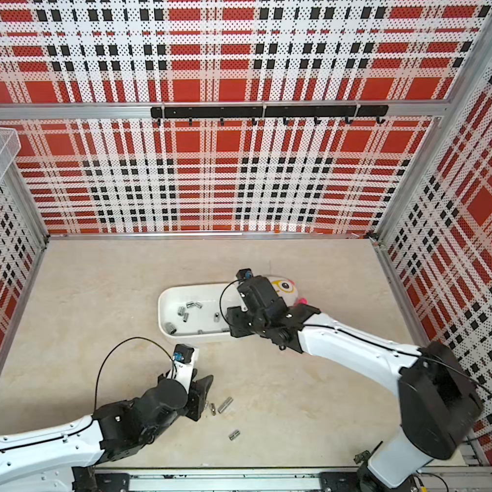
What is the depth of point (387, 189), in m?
1.138
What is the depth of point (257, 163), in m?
1.082
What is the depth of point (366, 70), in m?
0.858
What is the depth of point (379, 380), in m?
0.509
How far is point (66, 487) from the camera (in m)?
0.607
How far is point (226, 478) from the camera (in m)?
0.779
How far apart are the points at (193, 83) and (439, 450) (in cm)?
87.3
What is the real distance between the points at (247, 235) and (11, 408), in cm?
90.4
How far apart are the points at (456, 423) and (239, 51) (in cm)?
82.1
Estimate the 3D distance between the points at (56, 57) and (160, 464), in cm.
95.7
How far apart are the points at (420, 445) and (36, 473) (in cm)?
52.8
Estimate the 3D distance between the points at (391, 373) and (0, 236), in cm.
102.8
